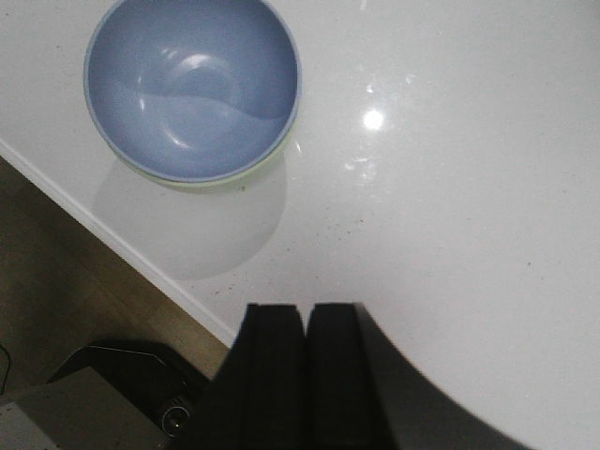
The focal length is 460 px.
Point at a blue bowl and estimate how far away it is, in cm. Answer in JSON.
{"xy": [192, 86], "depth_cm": 34.8}
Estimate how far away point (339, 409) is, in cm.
7.9
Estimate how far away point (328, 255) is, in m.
0.33
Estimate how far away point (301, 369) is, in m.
0.09
